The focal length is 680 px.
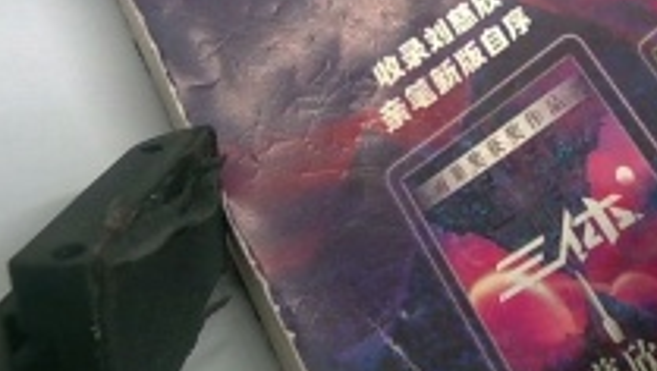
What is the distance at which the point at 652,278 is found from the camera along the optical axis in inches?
3.63

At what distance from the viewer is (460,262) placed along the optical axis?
95 millimetres

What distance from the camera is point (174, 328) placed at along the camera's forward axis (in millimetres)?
83

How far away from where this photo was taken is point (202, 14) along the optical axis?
119 millimetres

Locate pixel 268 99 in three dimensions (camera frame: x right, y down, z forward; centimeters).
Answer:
(-0.9, -1.4, 10.8)

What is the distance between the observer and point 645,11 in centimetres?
12.1

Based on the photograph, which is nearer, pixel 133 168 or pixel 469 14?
pixel 133 168

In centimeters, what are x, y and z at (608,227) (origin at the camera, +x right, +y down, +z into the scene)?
(4.0, 0.6, 9.5)

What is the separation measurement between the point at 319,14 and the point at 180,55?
2.4cm

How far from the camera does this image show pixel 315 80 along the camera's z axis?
10.9 cm

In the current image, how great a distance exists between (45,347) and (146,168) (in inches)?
1.00

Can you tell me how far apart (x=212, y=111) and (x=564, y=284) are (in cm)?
5.8

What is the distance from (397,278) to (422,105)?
28mm

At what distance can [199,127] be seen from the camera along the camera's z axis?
9.9cm

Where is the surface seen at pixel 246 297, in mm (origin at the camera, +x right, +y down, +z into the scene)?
(-12, 16, 105)

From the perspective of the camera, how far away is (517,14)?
0.364ft

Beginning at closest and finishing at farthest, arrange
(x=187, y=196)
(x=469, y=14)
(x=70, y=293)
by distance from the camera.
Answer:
1. (x=70, y=293)
2. (x=187, y=196)
3. (x=469, y=14)

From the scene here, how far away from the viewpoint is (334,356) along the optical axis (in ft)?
0.30

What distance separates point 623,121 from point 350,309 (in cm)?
5.4

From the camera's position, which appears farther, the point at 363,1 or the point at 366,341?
the point at 363,1

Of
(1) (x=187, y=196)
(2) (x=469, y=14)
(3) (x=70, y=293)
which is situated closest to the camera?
(3) (x=70, y=293)

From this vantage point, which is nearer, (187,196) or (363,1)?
(187,196)
